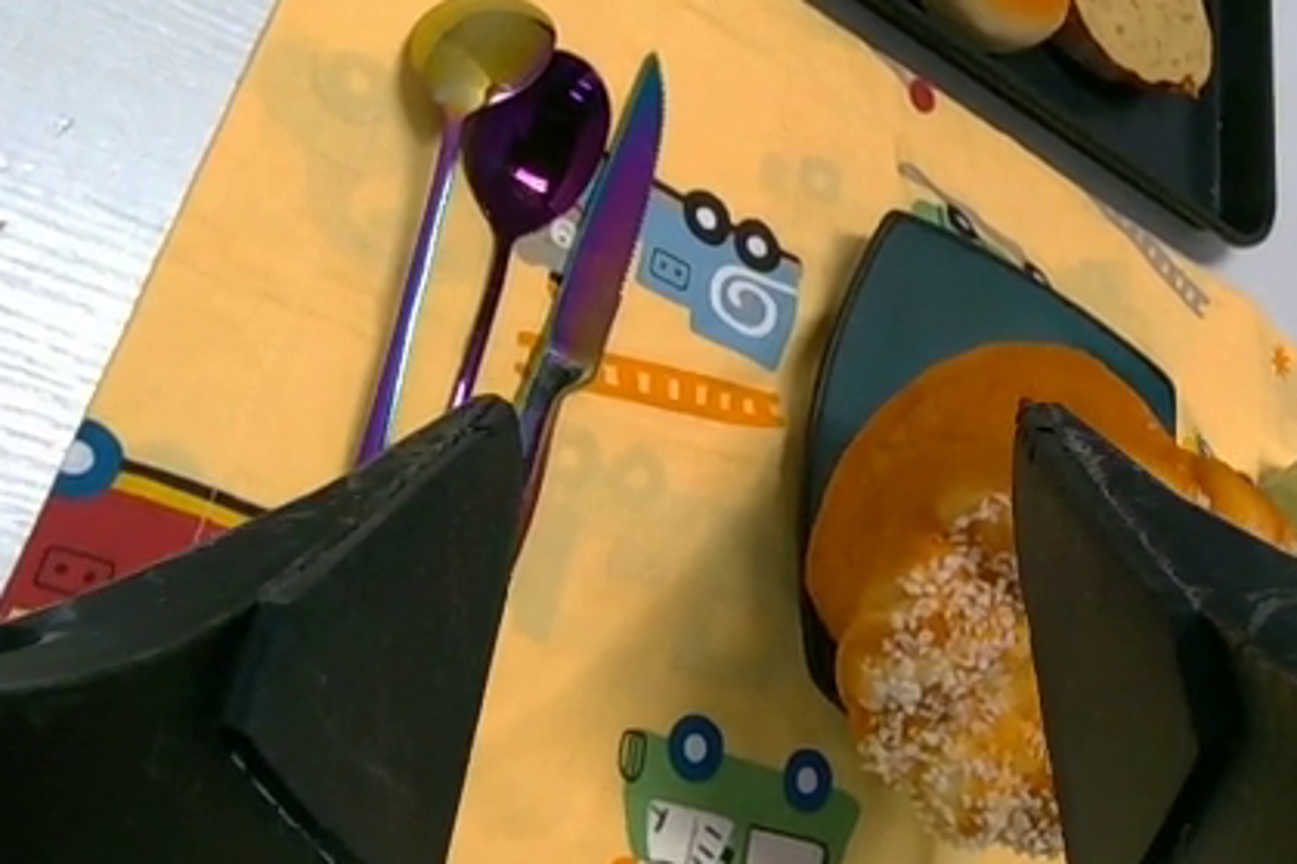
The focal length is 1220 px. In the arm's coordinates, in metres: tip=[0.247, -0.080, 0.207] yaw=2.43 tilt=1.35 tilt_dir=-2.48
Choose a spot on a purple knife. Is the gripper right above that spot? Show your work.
Purple knife: at (571, 342)
Going straight down, the gripper lands at: (247, 597)
Offset right in the image ≈ 0.076 m
Offset up in the image ≈ 0.080 m
Image right, in the arm's axes = (cos(yaw), sin(yaw)) = (cos(2.43), sin(2.43)) = (-0.757, 0.653)
Image up, in the arm's axes = (-sin(yaw), cos(yaw)) = (-0.653, -0.757)
Move = offset right × image right + offset up × image up = 0.076 × (-0.757, 0.653) + 0.080 × (-0.653, -0.757) = (-0.110, -0.011) m
New position = tip + move = (0.247, -0.080) + (-0.110, -0.011) = (0.137, -0.091) m
Distance to move = √((-0.110)² + (-0.011)²) = 0.111 m
Lined up (within 0.02 m)? 0.111 ≥ 0.02, so no
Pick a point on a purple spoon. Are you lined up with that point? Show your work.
Purple spoon: at (537, 140)
Going straight down, the gripper lands at: (247, 597)
Offset right in the image ≈ 0.051 m
Offset up in the image ≈ 0.132 m
Image right, in the arm's axes = (cos(yaw), sin(yaw)) = (cos(2.43), sin(2.43)) = (-0.757, 0.653)
Image up, in the arm's axes = (-sin(yaw), cos(yaw)) = (-0.653, -0.757)
Move = offset right × image right + offset up × image up = 0.051 × (-0.757, 0.653) + 0.132 × (-0.653, -0.757) = (-0.125, -0.067) m
New position = tip + move = (0.247, -0.080) + (-0.125, -0.067) = (0.122, -0.147) m
Distance to move = √((-0.125)² + (-0.067)²) = 0.142 m
Lined up (within 0.02 m)? 0.142 ≥ 0.02, so no
